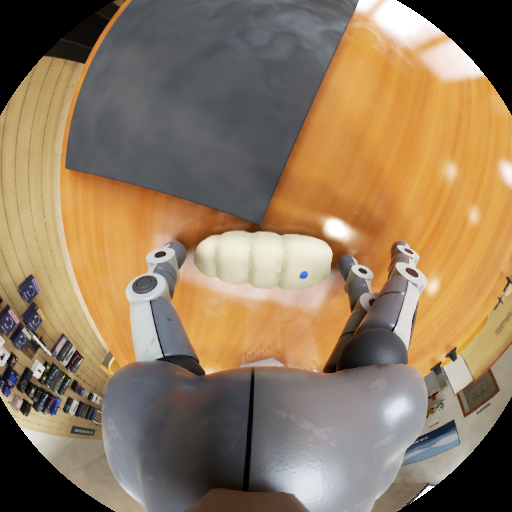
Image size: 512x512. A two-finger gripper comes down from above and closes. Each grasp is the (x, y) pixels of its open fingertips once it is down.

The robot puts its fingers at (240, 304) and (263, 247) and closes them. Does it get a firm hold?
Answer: No

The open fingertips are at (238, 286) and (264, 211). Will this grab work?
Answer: Yes

